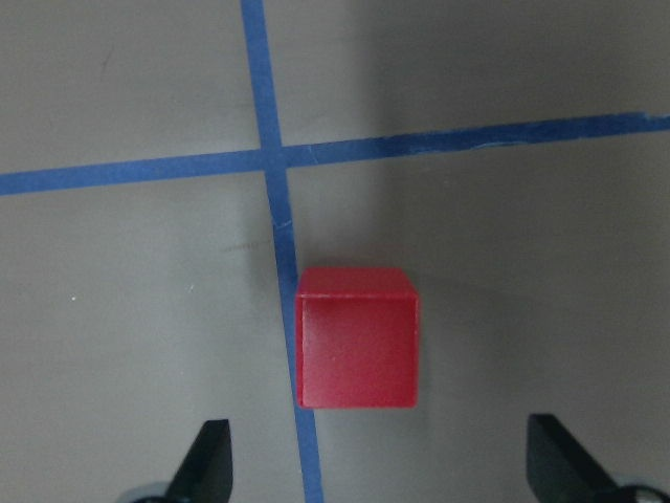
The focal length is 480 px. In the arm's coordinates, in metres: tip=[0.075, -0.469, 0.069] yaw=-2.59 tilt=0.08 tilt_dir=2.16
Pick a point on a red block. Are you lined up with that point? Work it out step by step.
Red block: pixel (356, 337)
Where the gripper would land: (370, 396)
Gap right in the picture ≈ -0.006 m
Gap up in the picture ≈ 0.023 m
Picture right, in the arm's axes = (cos(yaw), sin(yaw)) = (cos(-2.59), sin(-2.59)) = (-0.852, -0.524)
Picture up, in the arm's axes = (-sin(yaw), cos(yaw)) = (0.524, -0.852)
Move = gap right × picture right + gap up × picture up = -0.006 × (-0.852, -0.524) + 0.023 × (0.524, -0.852) = (0.017, -0.016) m
Target = tip + move = (0.075, -0.469) + (0.017, -0.016) = (0.092, -0.485) m
Length of the move = √(0.017² + (-0.016)²) = 0.023 m
Lined up (within 0.02 m)? 0.023 ≥ 0.02, so no
